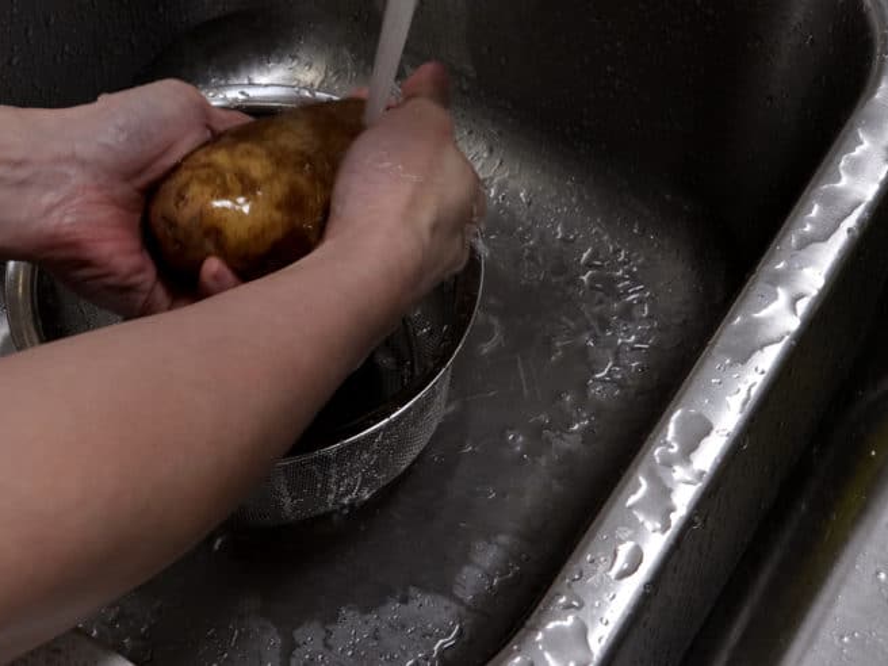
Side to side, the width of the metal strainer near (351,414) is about 18.9 cm.
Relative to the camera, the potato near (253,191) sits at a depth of 58.0 cm.
